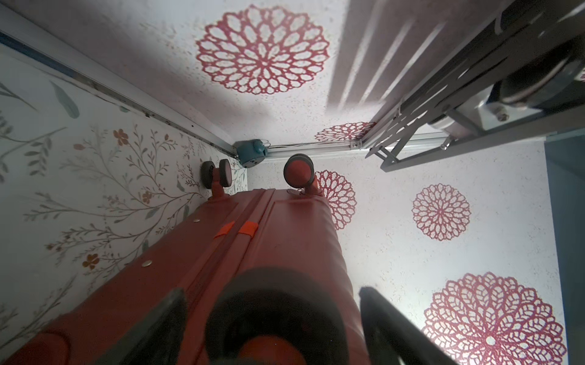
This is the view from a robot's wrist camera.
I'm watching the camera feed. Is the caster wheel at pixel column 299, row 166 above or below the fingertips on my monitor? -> above
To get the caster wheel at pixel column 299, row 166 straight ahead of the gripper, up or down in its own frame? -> down
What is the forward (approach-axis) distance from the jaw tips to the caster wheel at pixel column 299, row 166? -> 29.3 centimetres
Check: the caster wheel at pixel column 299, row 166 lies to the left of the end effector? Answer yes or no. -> no
